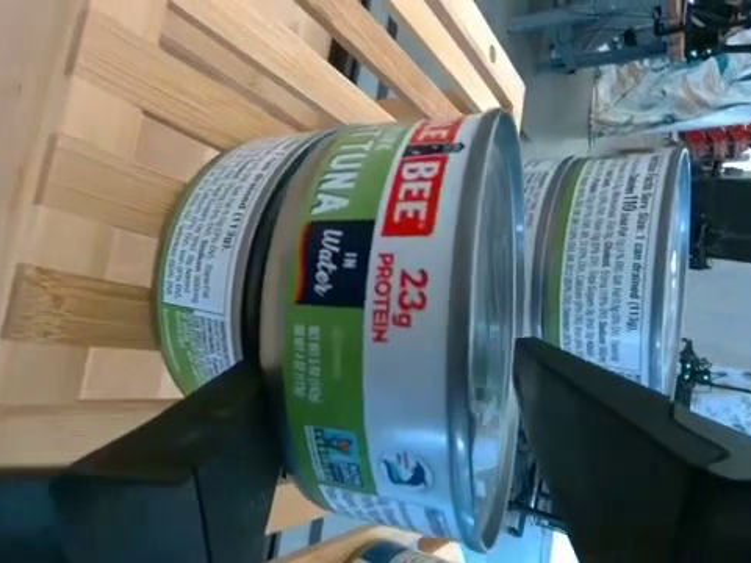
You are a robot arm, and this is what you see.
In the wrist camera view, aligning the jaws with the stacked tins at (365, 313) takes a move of 0.8 cm left and 2.1 cm up.
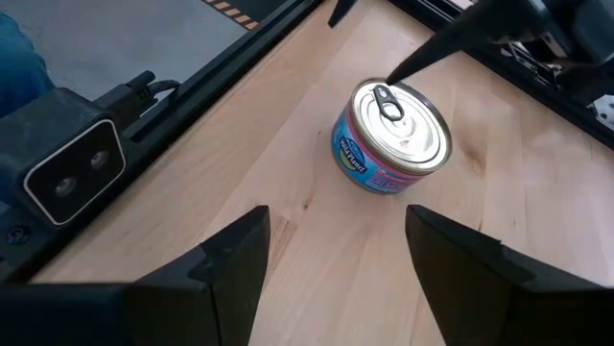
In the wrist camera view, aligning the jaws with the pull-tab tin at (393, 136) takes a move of 5.0 cm right and 0.1 cm up.
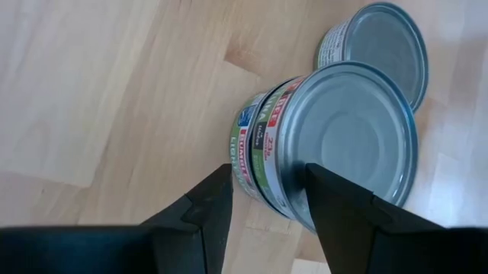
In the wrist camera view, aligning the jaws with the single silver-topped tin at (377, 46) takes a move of 8.2 cm right and 5.4 cm up.
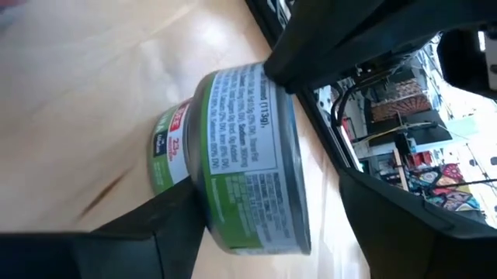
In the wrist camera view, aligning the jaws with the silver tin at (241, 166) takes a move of 1.3 cm left and 1.9 cm up.
